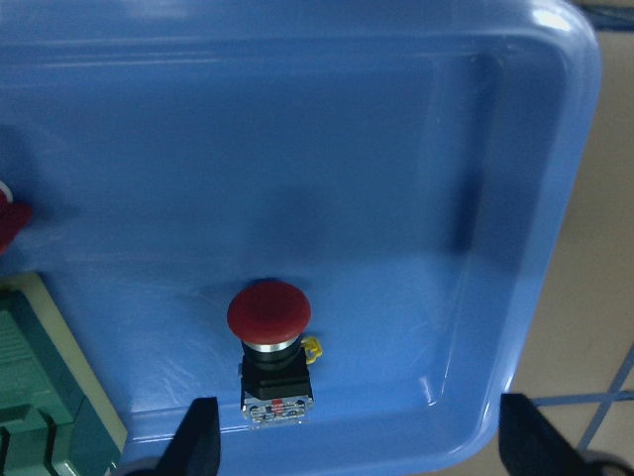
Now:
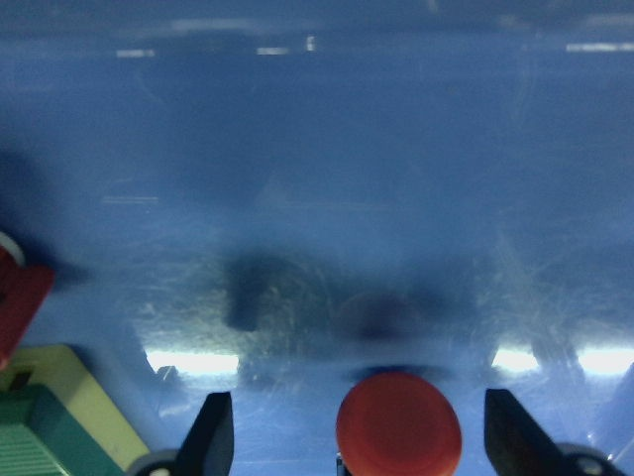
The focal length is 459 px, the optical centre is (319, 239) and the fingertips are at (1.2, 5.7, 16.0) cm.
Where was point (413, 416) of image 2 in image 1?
[278, 299]
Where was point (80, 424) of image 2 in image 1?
[47, 334]
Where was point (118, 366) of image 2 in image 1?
[70, 291]
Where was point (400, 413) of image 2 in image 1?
[269, 298]
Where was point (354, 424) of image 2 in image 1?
[238, 310]
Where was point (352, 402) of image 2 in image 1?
[237, 299]
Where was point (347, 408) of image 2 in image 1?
[234, 303]
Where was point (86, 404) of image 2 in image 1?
[50, 320]
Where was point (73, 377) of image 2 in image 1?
[40, 296]
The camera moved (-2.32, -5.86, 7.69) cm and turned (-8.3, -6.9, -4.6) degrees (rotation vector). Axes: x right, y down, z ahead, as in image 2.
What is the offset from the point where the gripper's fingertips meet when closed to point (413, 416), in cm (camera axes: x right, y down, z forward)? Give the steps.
Same point in image 1: (278, 299)
Lens distortion: small
Corrected for the turn = (278, 299) rotated by (8.3, 6.9, 4.6) degrees = (332, 231)
Parallax in y = 231 - 416 = -185 px
Pixels from centre = 231 - 239 = -8 px
Depth = (focal length * move down - pixels from centre * move ahead) / parallax = (459 * (-5.86) - (-8) * 7.69) / (-185) = (-2689.74 - (-61.52)) / (-185) = -2628.22 / (-185) = 14.2 cm
Right of the camera = (x - centre x) * depth / focal length = (413 - 319) * 14.2 / 459 = 2.9 cm
Down from the camera = (y - centre y) * depth / focal length = (416 - 239) * 14.2 / 459 = 5.5 cm
From the fingertips = (right, down, depth) - fingertips = (2.9, 5.5, 14.2) - (1.2, 5.7, 16.0) = (1.7, -0.2, -1.8) cm
Between the fingers? yes
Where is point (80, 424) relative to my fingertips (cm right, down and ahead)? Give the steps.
Same point in image 1: (47, 334)
Lens distortion: small
Corrected for the turn = (47, 334) rotated by (8.3, 6.9, 4.6) degrees = (117, 244)
Parallax in y = 244 - 424 = -180 px
Pixels from centre = 244 - 239 = 5 px
Depth = (focal length * move down - pixels from centre * move ahead) / parallax = (459 * (-5.86) - 5 * 7.69) / (-180) = (-2689.74 - 38.45) / (-180) = -2728.19 / (-180) = 15.2 cm
Right of the camera = (x - centre x) * depth / focal length = (80 - 319) * 15.2 / 459 = -7.9 cm
Down from the camera = (y - centre y) * depth / focal length = (424 - 239) * 15.2 / 459 = 6.1 cm
From the fingertips = (right, down, depth) - fingertips = (-7.9, 6.1, 15.2) - (1.2, 5.7, 16.0) = (-9.1, 0.4, -0.8) cm
Between the fingers? no
